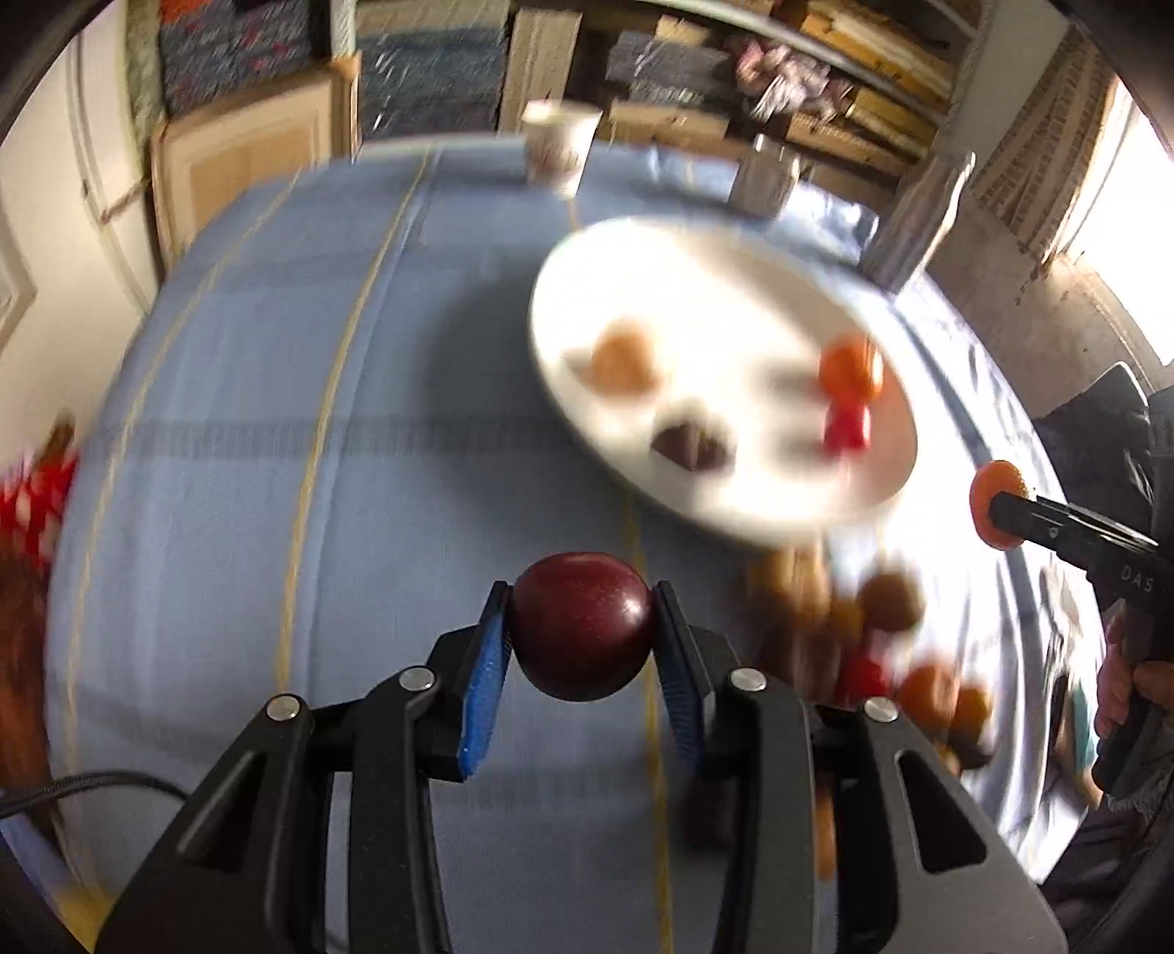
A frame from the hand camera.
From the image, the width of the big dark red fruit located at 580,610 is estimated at 1.4 inches.
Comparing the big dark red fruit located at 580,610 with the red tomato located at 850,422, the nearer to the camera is the big dark red fruit.
